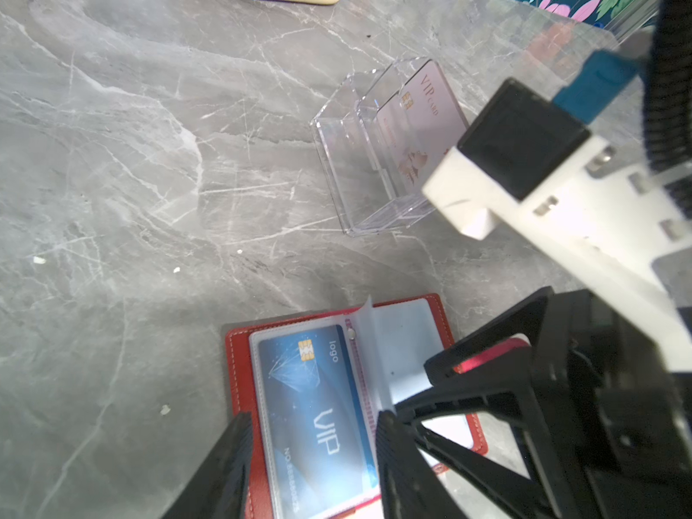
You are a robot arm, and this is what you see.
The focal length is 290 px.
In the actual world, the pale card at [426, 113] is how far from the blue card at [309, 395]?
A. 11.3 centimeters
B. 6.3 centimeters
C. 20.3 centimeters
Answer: C
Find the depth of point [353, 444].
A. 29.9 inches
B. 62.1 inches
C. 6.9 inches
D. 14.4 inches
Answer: C
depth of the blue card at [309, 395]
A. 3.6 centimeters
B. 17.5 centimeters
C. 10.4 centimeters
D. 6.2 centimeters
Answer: B
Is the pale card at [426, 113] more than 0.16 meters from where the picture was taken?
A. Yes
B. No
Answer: A
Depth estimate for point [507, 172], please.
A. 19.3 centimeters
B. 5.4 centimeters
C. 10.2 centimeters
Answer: C
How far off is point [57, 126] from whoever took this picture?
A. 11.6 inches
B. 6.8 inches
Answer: B
